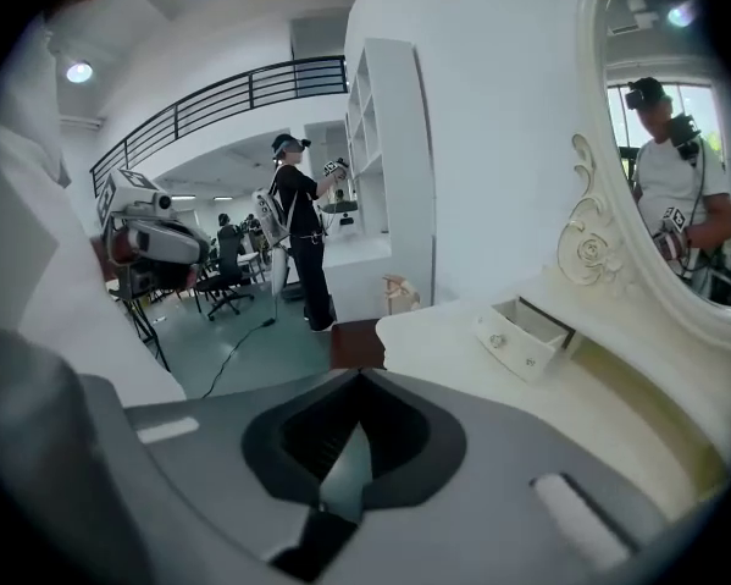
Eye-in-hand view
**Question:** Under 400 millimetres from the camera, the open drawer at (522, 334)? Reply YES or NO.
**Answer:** YES.

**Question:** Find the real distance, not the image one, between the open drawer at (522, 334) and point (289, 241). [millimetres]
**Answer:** 1481 millimetres.

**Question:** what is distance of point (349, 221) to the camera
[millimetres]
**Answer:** 2305 millimetres.

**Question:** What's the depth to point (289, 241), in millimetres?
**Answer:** 1362 millimetres.

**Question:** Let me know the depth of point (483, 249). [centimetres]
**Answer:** 65.7 centimetres.

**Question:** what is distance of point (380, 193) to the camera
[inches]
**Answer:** 62.6 inches.

